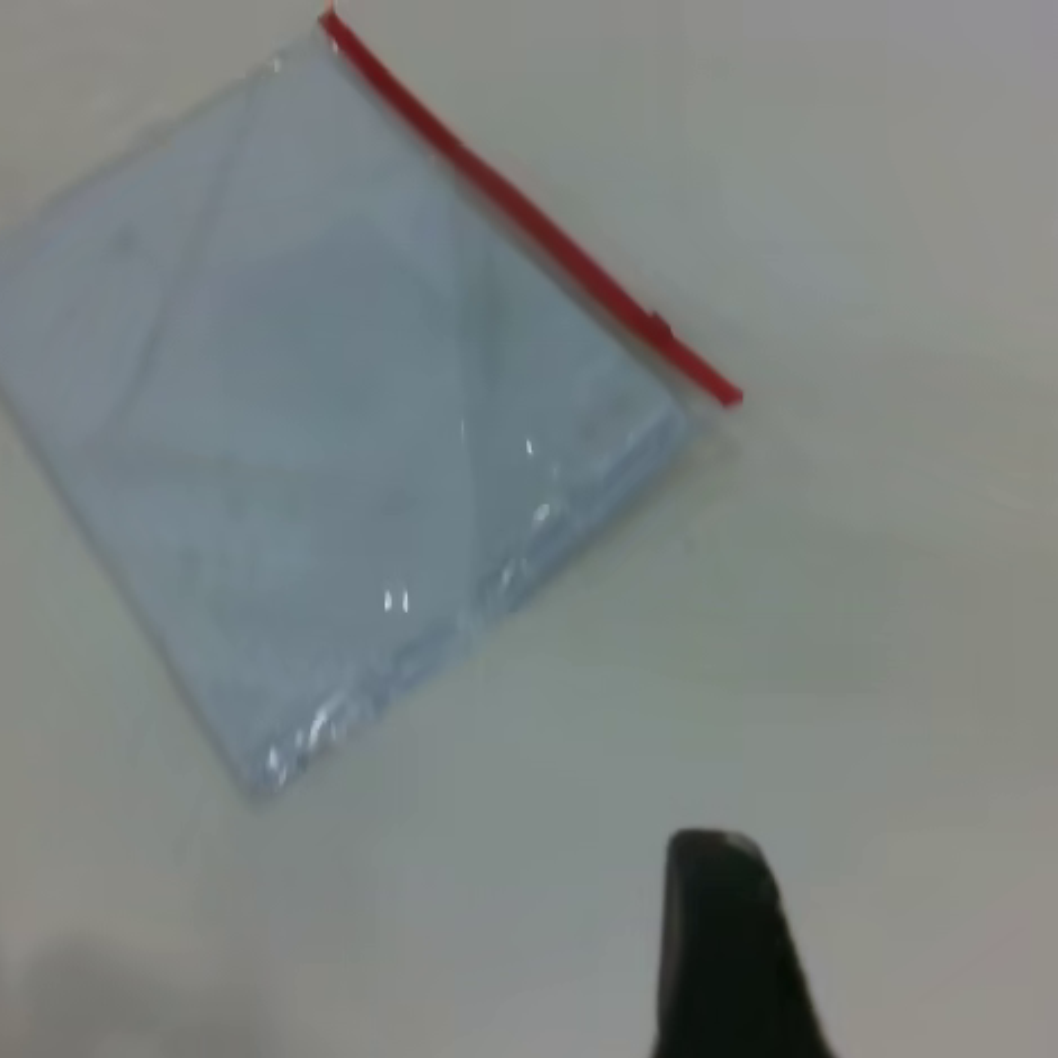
Query: From where this photo was taken, how far away is the whole bag?
Result: Somewhere near 56.4 centimeters.
Query: To pick up the whole bag, how wide is it across?
Result: About 23.5 centimeters across.
